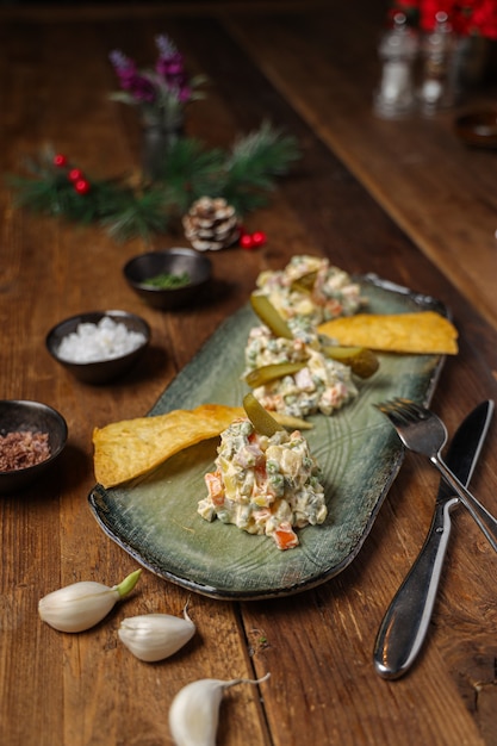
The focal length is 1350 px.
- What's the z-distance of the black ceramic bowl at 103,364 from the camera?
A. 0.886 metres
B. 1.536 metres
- A. 0.886 metres
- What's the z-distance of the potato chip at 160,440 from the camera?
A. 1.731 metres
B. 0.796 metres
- B. 0.796 metres
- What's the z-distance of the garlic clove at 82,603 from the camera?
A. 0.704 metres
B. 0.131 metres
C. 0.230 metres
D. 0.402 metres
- A. 0.704 metres
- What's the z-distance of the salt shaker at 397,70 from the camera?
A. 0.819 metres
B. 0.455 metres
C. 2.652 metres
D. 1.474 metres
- D. 1.474 metres
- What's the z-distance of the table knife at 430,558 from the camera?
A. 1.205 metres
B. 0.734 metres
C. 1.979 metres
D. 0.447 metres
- B. 0.734 metres
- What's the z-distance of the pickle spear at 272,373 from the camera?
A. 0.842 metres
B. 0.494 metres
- A. 0.842 metres
